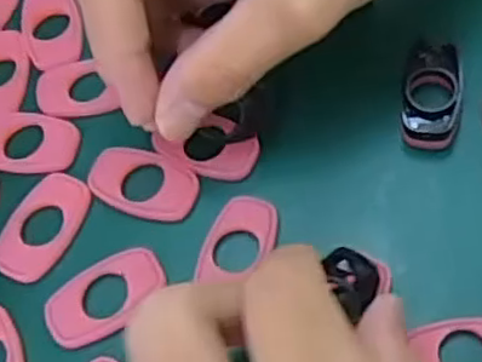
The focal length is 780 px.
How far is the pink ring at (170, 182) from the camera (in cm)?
22.8
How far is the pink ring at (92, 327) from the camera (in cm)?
21.2
